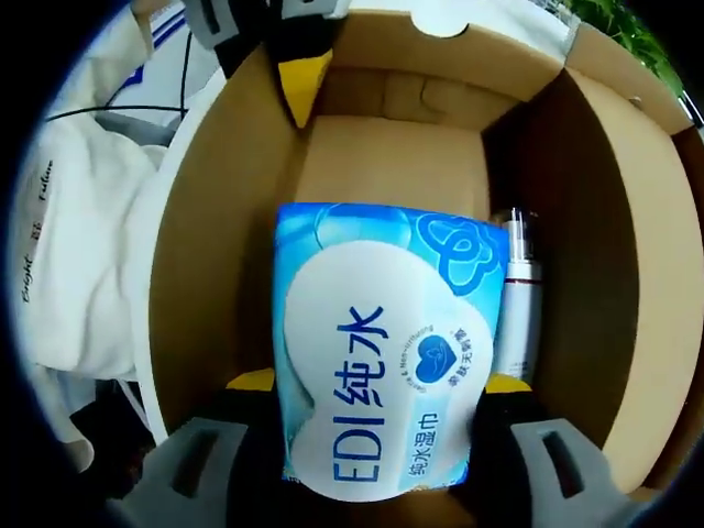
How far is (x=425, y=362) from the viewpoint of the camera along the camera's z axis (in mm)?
67

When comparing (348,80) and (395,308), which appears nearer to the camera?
(395,308)

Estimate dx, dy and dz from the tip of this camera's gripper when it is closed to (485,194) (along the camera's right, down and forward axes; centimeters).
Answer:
(6.6, -10.5, 0.9)

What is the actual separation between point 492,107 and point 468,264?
0.386 ft

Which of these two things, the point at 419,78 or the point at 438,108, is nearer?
the point at 419,78

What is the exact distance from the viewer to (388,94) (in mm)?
117

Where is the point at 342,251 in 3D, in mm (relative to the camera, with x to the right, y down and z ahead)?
(-9, -5, 75)

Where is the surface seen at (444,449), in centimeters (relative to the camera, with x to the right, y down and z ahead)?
(2.8, 6.9, 6.4)

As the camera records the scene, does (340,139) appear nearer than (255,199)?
No

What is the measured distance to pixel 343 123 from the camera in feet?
0.464

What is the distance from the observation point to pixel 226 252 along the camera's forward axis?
7.3cm

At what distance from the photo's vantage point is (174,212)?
1.71 inches

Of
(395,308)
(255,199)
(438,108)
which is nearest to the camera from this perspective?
(395,308)

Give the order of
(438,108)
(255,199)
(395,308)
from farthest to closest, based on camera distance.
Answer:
1. (438,108)
2. (255,199)
3. (395,308)

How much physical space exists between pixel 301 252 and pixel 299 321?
2.4 centimetres

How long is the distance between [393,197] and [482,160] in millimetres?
75

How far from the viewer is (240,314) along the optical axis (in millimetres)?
87

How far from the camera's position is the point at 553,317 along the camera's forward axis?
0.090m

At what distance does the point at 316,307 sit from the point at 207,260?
0.132 ft

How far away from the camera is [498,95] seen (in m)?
0.097

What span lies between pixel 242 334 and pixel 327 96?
0.492 ft

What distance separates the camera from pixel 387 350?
2.63 inches

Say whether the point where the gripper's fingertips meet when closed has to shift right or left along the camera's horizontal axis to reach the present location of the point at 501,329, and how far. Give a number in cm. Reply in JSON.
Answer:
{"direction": "right", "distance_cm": 5.4}

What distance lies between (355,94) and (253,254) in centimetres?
11.7

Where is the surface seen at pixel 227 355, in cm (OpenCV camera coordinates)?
(-5.8, 3.6, 7.5)

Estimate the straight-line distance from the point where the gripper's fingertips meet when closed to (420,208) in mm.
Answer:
93
